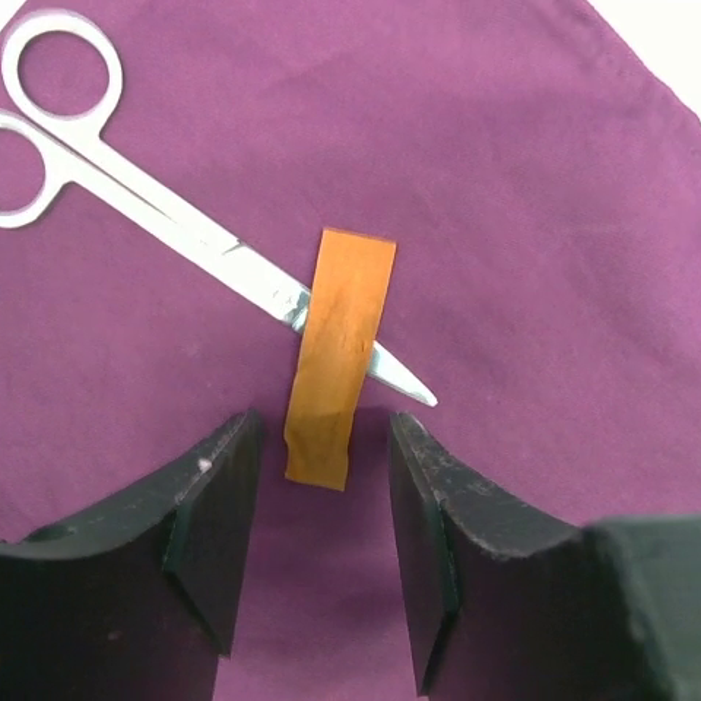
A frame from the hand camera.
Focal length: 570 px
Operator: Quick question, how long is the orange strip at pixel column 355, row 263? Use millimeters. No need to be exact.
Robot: 67
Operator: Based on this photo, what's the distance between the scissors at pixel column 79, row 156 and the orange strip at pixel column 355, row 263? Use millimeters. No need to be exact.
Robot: 75
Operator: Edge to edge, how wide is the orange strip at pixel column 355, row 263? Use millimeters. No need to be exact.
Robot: 18
